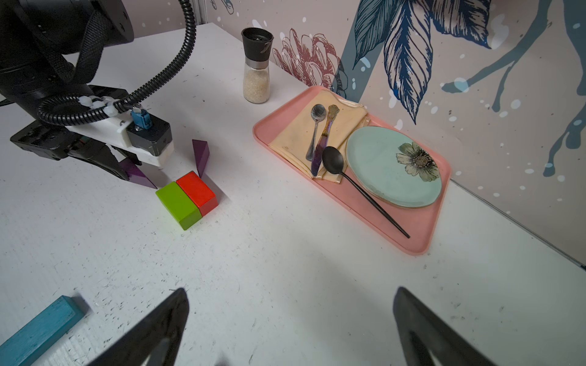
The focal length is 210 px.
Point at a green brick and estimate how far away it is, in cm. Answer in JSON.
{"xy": [182, 207], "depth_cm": 28.8}
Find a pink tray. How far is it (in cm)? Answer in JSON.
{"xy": [418, 220], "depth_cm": 37.2}
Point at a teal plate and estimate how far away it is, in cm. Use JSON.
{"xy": [393, 166], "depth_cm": 43.0}
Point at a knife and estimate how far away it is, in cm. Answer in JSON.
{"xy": [332, 109], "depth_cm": 50.6}
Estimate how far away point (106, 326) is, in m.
0.229
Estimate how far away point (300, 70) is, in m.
0.594
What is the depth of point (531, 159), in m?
0.377
